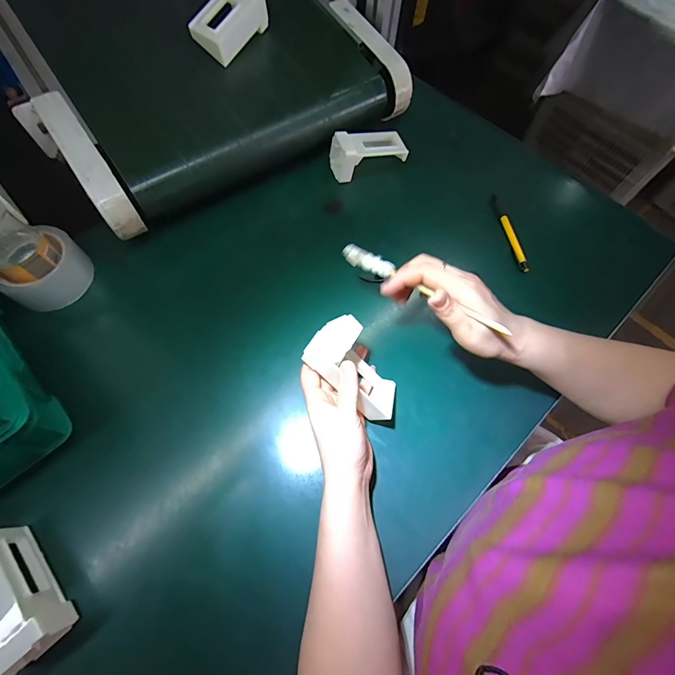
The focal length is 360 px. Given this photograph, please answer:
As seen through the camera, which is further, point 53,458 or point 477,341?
point 53,458

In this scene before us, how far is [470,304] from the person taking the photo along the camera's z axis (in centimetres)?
31.6

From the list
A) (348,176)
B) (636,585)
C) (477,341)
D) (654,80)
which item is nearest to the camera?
(636,585)

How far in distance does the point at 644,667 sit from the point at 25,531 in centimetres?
48.5

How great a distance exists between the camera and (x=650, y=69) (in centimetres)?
120.9

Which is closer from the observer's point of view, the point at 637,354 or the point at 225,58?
the point at 637,354

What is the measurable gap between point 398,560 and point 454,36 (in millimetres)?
2016

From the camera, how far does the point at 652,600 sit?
175mm

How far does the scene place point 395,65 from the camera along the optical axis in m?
0.541

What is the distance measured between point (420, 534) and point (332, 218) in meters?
0.436

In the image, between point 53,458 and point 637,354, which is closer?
point 637,354

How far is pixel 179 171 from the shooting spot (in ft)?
1.482

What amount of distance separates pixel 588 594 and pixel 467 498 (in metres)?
0.187

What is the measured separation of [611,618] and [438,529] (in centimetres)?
20.1

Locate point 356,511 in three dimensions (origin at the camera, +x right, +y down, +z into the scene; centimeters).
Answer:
(1.7, 15.6, 32.2)

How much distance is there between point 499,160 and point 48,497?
0.776m

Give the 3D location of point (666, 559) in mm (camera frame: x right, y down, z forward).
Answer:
(169, 114, 184)

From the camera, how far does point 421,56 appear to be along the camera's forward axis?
167.6cm

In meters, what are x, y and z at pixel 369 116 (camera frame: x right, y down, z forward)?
(0.050, -0.350, 0.568)

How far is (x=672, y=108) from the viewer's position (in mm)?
1227

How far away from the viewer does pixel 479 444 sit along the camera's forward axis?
40.2cm

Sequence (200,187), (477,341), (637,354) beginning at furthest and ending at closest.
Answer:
1. (200,187)
2. (637,354)
3. (477,341)

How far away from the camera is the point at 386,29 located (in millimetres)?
589
